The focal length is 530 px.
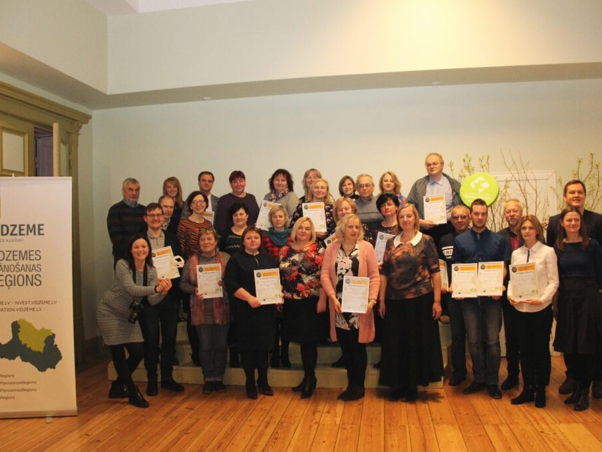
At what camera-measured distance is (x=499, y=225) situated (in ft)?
21.1

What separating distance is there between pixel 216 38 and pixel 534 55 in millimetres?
3509

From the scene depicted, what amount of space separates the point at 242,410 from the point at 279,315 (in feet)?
3.03

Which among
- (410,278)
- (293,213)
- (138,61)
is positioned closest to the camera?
(410,278)

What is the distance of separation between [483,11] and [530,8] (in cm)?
49

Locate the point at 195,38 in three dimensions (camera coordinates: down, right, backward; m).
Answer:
(-2.19, -1.23, -6.12)

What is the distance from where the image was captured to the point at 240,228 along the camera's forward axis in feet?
16.5

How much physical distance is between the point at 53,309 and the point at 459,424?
130 inches

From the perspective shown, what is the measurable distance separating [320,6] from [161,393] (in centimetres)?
438

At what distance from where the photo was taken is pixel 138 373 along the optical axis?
5.23 metres

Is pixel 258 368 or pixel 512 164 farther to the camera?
pixel 512 164

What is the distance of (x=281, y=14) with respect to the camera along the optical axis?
595cm

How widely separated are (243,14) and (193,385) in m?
4.08

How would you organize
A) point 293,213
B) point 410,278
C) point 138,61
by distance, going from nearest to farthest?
point 410,278 → point 293,213 → point 138,61

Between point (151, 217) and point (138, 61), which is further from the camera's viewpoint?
point (138, 61)

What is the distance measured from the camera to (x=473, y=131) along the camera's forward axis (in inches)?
258

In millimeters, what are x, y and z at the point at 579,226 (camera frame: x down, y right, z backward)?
(3, 2153, -4117)

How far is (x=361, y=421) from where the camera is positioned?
4.02 metres

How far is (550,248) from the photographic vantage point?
420cm

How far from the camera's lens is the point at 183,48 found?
615cm

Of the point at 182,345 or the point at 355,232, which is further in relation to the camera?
the point at 182,345

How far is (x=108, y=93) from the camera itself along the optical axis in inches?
251

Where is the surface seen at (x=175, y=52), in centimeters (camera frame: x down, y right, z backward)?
(-204, -148, -617)
